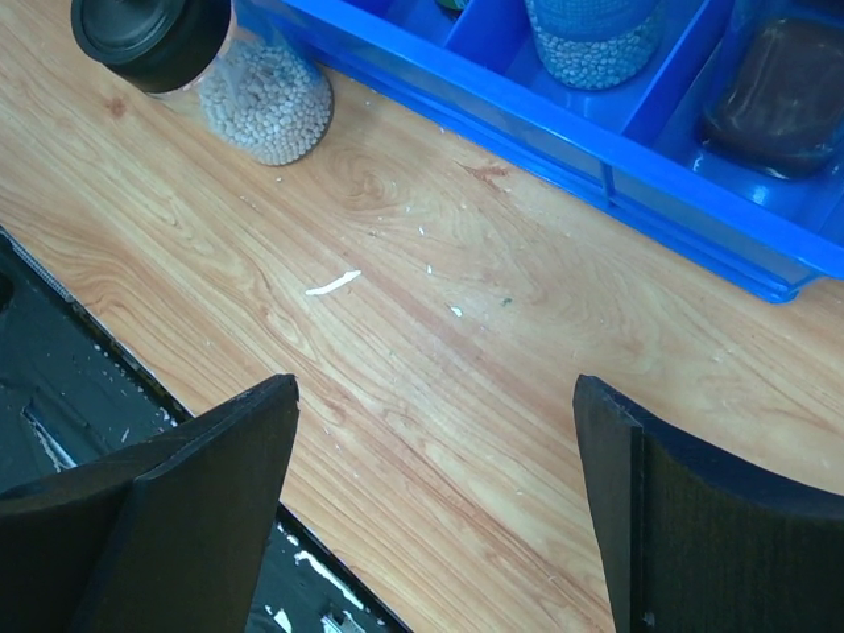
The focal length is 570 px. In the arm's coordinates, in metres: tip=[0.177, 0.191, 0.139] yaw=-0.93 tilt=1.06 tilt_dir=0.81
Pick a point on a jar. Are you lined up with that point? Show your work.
Jar: at (599, 36)
Spot straight below the gripper: (522, 398)
Offset right in the image ~ 0.044 m
Offset up in the image ~ 0.142 m
Image right, in the arm's axes = (cos(yaw), sin(yaw)) = (cos(-0.93), sin(-0.93)) = (0.598, -0.802)
Image up, in the arm's axes = (-sin(yaw), cos(yaw)) = (0.802, 0.598)
Move = offset right * image right + offset up * image up = 0.044 * (0.598, -0.802) + 0.142 * (0.802, 0.598) = (0.140, 0.050) m
Goal = tip + move = (0.177, 0.191) + (0.140, 0.050) = (0.317, 0.241) m
Distance to move = sqrt(0.140**2 + 0.050**2) = 0.149 m
Lined up (within 0.02 m)? 0.149 >= 0.02, so no
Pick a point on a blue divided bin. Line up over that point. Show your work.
Blue divided bin: at (781, 234)
Spot straight below the gripper: (522, 398)
Offset right in the image ~ 0.094 m
Offset up in the image ~ 0.046 m
Image right, in the arm's axes = (cos(yaw), sin(yaw)) = (cos(-0.93), sin(-0.93)) = (0.598, -0.802)
Image up, in the arm's axes = (-sin(yaw), cos(yaw)) = (0.802, 0.598)
Move = offset right * image right + offset up * image up = 0.094 * (0.598, -0.802) + 0.046 * (0.802, 0.598) = (0.093, -0.048) m
Goal = tip + move = (0.177, 0.191) + (0.093, -0.048) = (0.270, 0.143) m
Distance to move = sqrt(0.093**2 + (-0.048)**2) = 0.105 m
Already lined up (within 0.02 m)? 0.105 >= 0.02, so no
